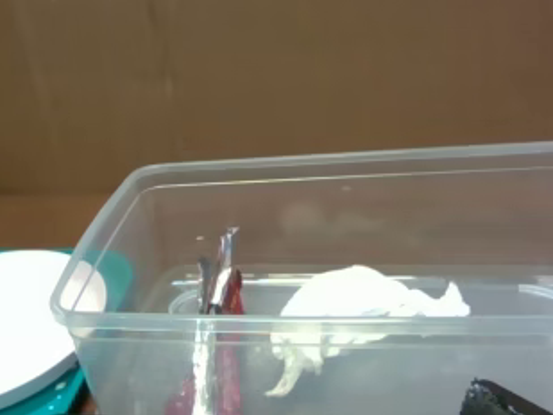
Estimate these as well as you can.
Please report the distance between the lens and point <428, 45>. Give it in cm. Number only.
57
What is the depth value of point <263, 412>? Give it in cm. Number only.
30
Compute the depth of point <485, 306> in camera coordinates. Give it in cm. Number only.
41
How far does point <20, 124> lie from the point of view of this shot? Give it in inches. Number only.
25
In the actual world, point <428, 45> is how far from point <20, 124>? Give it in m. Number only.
0.44
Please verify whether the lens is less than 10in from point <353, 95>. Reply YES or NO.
NO
